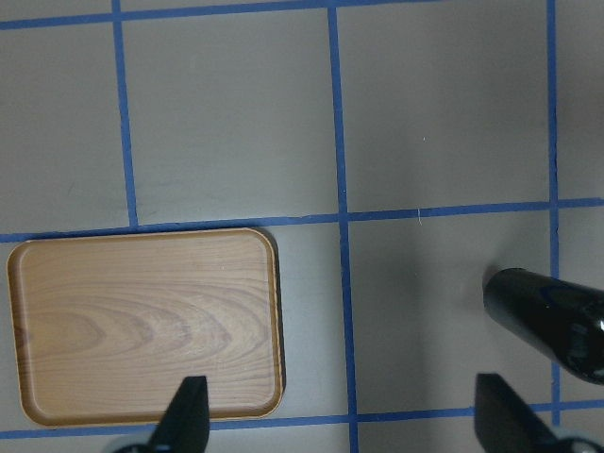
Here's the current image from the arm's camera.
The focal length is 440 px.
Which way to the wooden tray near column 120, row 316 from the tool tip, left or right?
Left

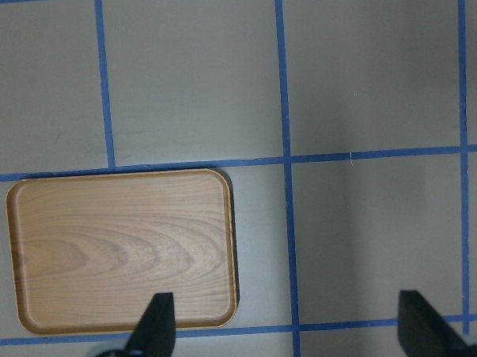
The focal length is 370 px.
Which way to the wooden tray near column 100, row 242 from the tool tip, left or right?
Left

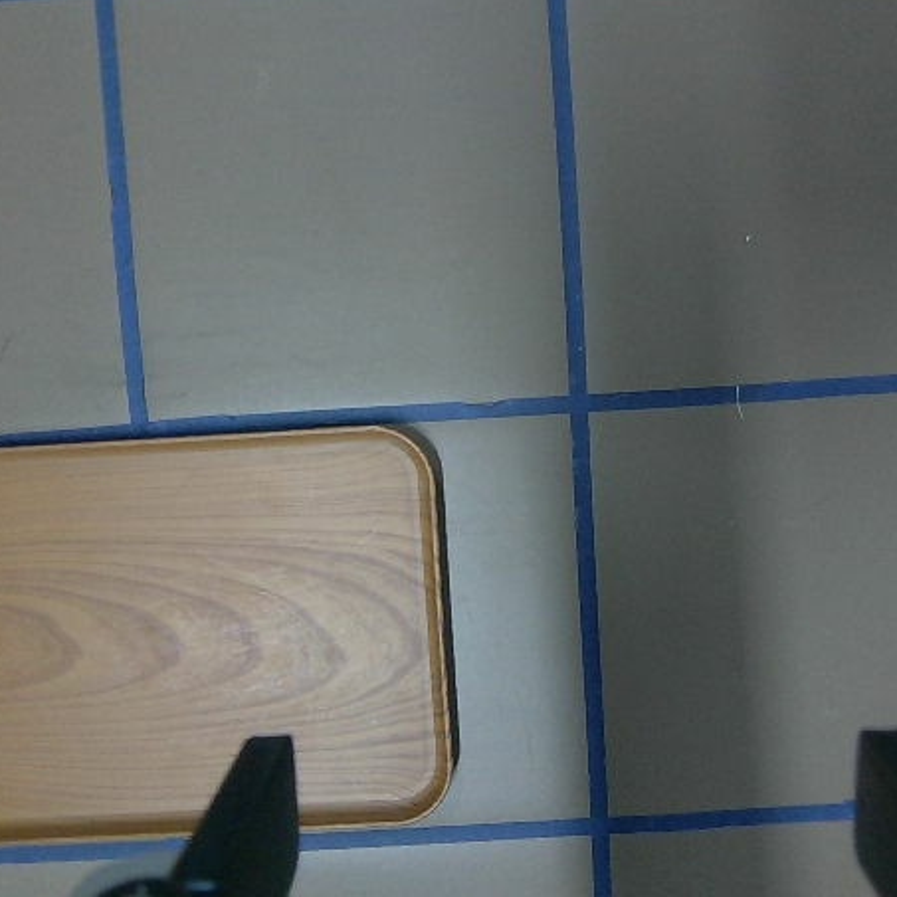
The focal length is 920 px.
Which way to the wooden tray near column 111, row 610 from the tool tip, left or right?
Left

